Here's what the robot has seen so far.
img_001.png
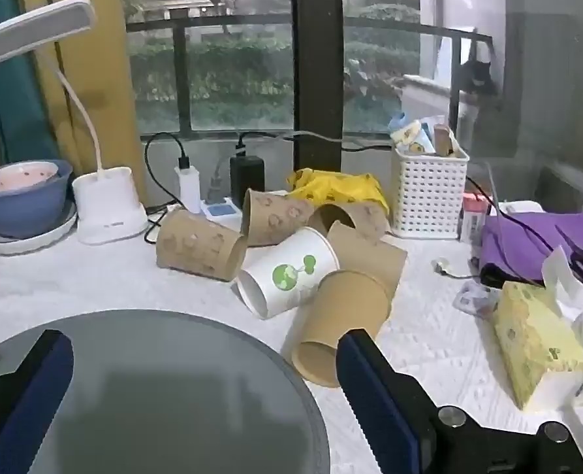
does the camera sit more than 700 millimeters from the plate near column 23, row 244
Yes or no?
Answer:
no
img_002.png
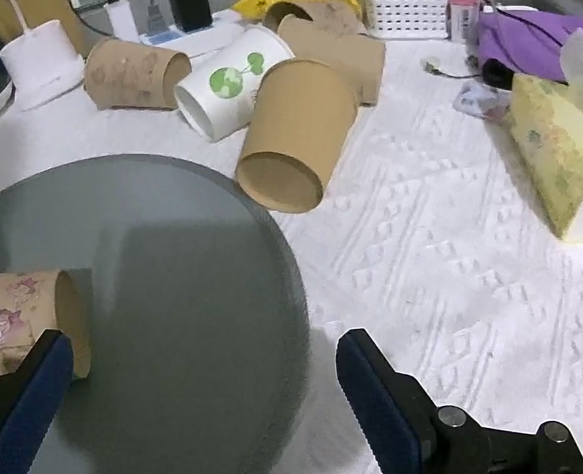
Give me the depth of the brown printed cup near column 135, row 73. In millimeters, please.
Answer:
approximately 309 millimeters
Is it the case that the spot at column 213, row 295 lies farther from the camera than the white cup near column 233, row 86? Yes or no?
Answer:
no
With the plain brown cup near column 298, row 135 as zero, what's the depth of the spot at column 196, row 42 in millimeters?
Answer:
approximately 190 millimeters
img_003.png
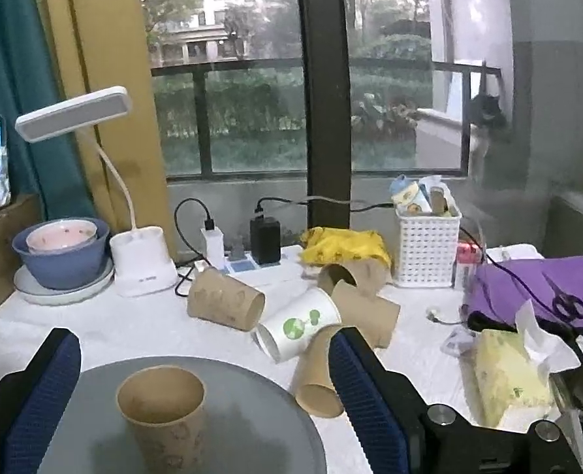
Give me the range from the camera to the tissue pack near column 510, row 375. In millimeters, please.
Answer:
approximately 335 millimeters
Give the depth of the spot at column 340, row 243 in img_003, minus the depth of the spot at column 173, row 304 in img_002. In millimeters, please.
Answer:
411 millimeters
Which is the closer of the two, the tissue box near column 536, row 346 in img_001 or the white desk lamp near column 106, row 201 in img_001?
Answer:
the tissue box
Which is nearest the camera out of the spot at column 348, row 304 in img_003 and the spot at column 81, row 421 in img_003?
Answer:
the spot at column 81, row 421 in img_003
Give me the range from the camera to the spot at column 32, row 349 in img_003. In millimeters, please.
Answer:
approximately 426 millimeters
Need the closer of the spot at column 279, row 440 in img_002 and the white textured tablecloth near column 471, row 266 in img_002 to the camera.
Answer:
the spot at column 279, row 440 in img_002
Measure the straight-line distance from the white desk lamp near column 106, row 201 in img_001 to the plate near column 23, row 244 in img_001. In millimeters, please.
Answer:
approximately 132 millimeters
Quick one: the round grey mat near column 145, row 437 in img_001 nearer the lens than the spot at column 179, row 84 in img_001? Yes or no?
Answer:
yes
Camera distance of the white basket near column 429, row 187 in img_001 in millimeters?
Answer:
approximately 499 millimeters
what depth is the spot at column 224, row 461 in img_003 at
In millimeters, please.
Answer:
approximately 312 millimeters
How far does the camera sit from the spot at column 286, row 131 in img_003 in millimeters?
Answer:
approximately 807 millimeters
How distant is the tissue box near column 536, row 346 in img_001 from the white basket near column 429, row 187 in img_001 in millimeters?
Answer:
approximately 273 millimeters
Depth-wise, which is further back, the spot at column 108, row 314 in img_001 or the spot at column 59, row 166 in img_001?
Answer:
the spot at column 59, row 166 in img_001
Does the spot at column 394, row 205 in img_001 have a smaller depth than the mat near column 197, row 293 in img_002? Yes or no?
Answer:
no
